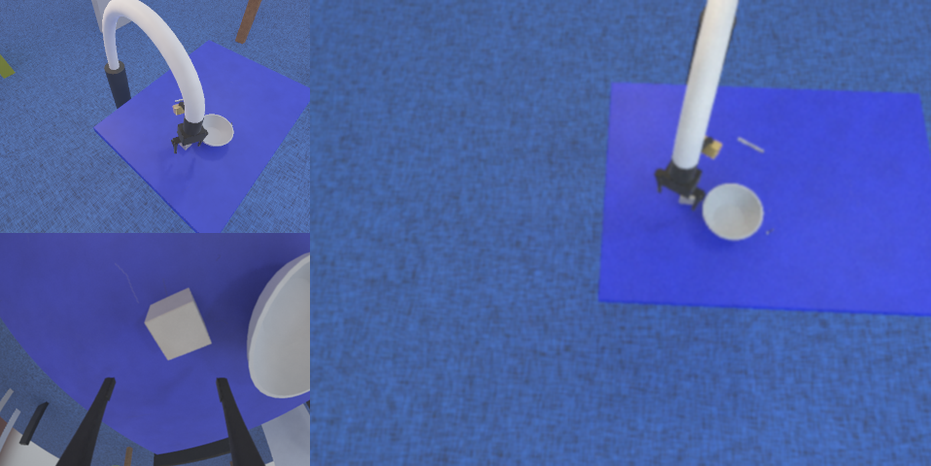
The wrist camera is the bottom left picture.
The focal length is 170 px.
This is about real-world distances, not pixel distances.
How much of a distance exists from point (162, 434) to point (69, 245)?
253 mm

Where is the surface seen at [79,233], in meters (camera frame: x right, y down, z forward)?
(-0.057, -0.079, 0.093)

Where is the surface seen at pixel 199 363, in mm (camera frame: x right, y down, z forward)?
(39, 12, 147)

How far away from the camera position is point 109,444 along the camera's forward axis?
2021mm

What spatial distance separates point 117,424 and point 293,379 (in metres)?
0.223

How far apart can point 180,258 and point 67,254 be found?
8.4 cm

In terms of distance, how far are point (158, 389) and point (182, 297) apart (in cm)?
10.3

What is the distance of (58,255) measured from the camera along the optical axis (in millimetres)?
102

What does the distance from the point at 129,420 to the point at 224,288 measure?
19.5cm

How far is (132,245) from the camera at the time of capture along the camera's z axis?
9.7 centimetres

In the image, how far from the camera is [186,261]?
10.0cm

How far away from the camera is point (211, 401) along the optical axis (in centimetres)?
17.8

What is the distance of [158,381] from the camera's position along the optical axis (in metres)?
0.165

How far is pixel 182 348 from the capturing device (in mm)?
104

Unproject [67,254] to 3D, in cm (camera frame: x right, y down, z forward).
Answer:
(-6.8, -6.9, 10.2)

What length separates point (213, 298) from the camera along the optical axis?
0.369 ft

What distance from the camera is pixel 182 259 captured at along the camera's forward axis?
99mm
